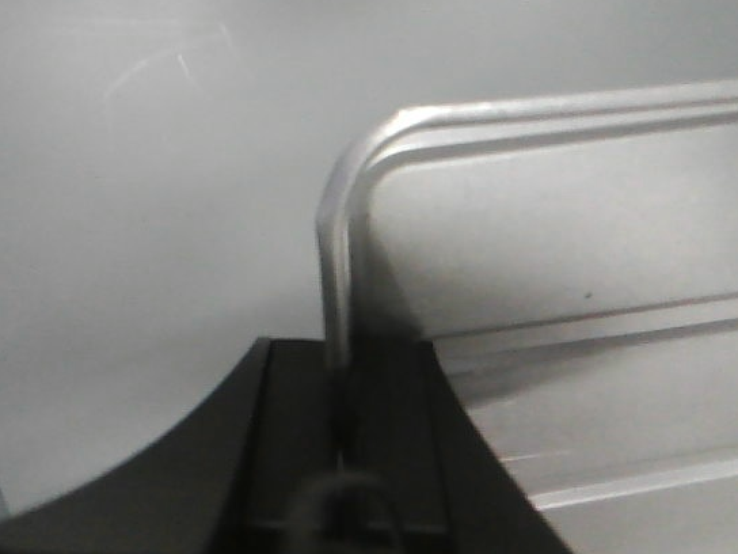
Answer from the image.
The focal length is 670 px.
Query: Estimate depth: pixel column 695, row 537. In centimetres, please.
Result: 19.1 cm
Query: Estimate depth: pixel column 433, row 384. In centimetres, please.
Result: 10.5 cm
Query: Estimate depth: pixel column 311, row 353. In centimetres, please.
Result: 11.3 cm
